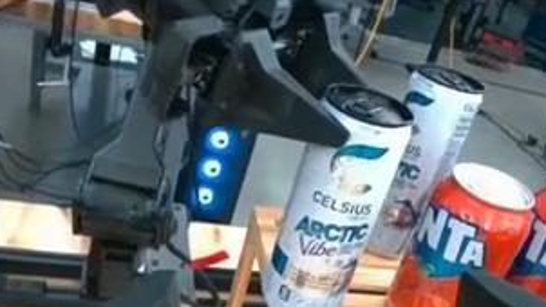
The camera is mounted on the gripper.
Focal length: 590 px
> How much extra depth does point column 503, row 168 have over point column 235, row 91? [m] Leave out the unit.
3.112
> How much extra depth does point column 304, row 33 have over point column 255, row 93? [m] Leave out the unit.
0.074
> How much extra depth does point column 64, row 82 have over point column 320, row 179? [m] Leave out the unit.
2.364
> Quick one: depth of point column 308, row 136? [m] Leave out the unit.
0.335
> What is the direct line distance between point column 304, row 33 and point column 308, row 136? [m] Leave out the unit.
0.101
